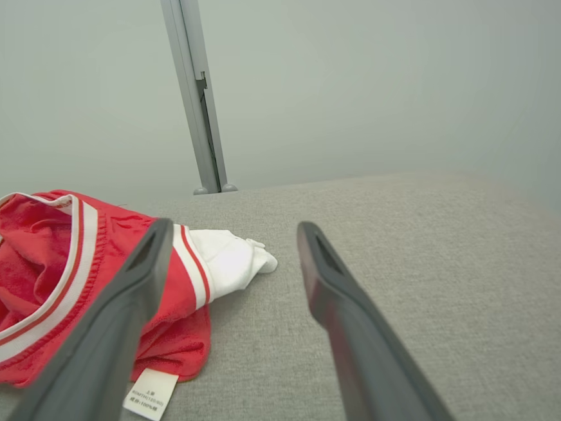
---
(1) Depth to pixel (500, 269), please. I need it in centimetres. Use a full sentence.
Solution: The estimated depth of pixel (500, 269) from the camera is 28 cm.
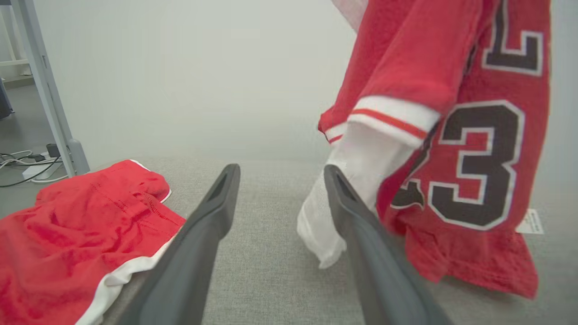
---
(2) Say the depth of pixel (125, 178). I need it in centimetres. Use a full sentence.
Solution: In camera coordinates, pixel (125, 178) has a depth of 34 cm.
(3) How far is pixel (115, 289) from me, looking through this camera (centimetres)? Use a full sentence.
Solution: Seen from the camera, pixel (115, 289) lies at a depth of 18 cm.
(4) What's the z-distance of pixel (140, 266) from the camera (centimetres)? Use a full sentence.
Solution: From the lens, pixel (140, 266) is about 20 cm away.
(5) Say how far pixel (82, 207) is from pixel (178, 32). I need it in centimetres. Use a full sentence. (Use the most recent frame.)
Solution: A straight line from pixel (82, 207) to pixel (178, 32) would be 54 cm long.
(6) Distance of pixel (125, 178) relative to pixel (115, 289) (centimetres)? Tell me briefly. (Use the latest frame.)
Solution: Straight-line distance, pixel (115, 289) to pixel (125, 178): 21 cm.
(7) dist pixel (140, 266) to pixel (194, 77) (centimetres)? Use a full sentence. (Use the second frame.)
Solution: Between pixel (140, 266) and pixel (194, 77), the distance is 57 cm.
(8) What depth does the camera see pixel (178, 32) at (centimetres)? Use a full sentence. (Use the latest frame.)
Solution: Seen from the camera, pixel (178, 32) lies at a depth of 59 cm.
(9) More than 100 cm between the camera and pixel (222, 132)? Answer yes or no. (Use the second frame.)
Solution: No
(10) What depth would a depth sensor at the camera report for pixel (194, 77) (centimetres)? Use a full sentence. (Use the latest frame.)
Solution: In camera coordinates, pixel (194, 77) has a depth of 64 cm.
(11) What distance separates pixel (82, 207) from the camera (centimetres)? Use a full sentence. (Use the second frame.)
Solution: The estimated depth of pixel (82, 207) from the camera is 22 cm.
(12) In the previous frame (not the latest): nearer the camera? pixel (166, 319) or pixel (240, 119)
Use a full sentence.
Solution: Of the two, pixel (166, 319) and pixel (240, 119), the one nearest the camera is pixel (166, 319).
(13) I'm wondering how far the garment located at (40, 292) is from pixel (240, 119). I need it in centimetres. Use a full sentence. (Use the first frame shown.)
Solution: The 3D distance between pixel (240, 119) and the garment located at (40, 292) comes to 55 cm.
